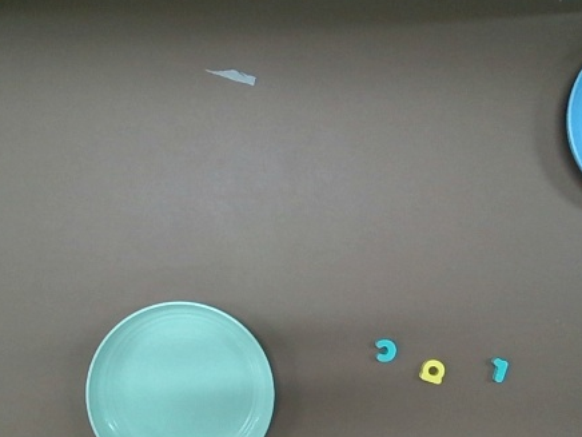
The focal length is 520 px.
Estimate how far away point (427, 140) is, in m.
0.565
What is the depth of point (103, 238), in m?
0.561
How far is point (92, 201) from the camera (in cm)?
55.9
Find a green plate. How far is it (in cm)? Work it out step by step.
Location: (180, 382)
Opposite edges: (87, 394), (272, 394)
Apparent size = 272 − 87 = 185 px
Real size ≈ 19.6 cm
Depth = focal length × real size / apparent size = 520 × 19.6 / 185 = 55.1 cm
